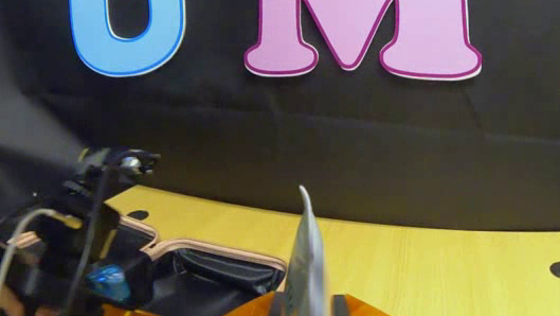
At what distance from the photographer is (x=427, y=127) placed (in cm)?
49.7

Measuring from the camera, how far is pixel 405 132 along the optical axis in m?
0.514

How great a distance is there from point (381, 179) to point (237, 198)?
1.008 ft

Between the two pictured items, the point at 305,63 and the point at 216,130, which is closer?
the point at 305,63

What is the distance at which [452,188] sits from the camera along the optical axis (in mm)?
540

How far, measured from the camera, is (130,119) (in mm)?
670

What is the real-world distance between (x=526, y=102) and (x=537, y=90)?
0.028 metres

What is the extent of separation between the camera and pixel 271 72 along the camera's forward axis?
0.529 metres

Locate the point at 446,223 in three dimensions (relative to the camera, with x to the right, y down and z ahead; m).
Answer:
(0.316, 0.145, 0.584)

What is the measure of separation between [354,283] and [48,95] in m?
0.808

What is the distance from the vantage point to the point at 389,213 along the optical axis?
61.5 centimetres

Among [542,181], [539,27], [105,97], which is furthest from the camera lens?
[105,97]

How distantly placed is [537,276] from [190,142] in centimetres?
70.4

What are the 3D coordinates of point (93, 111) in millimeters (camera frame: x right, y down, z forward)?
(-422, -112, 676)

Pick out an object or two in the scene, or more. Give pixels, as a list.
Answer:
- tube (306,306)

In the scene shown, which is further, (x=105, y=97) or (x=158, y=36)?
(x=105, y=97)

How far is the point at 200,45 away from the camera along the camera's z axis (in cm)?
54.1

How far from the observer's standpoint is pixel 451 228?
1.924 ft
